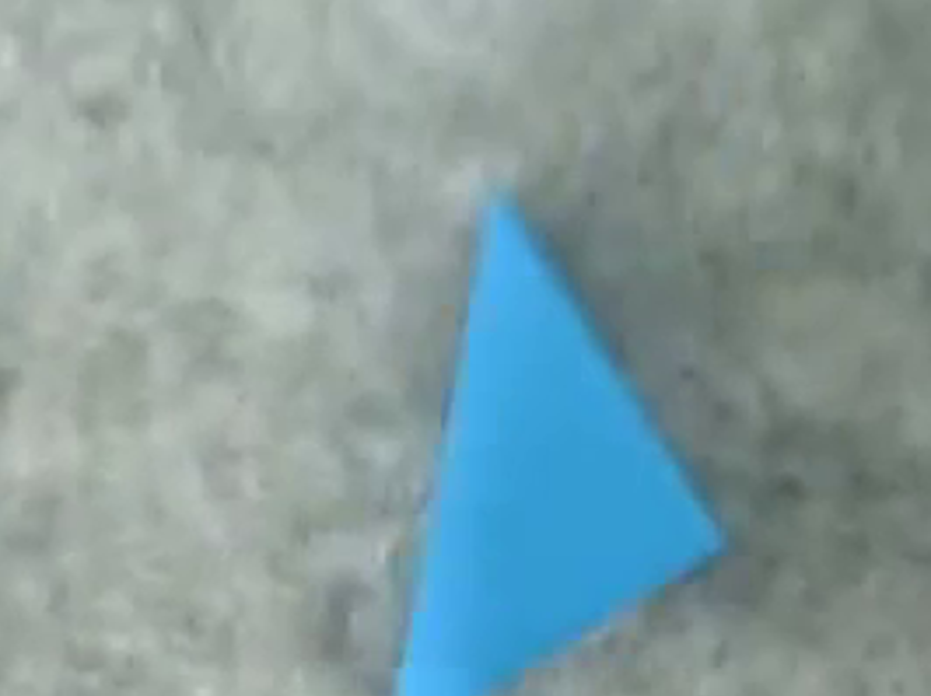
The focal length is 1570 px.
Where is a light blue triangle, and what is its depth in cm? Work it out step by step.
Pixel: (544, 487)
Endpoints: (435, 474), (714, 525)
Size in the image = √((714 - 435)² + (525 - 474)²) = 284 px
Real size ≈ 2.5 cm
Depth = focal length · real size / size in the image = 1570 · 2.5 / 284 = 13.8 cm
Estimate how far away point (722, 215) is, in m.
0.137
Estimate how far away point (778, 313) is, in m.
0.138
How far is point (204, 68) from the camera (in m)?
0.137
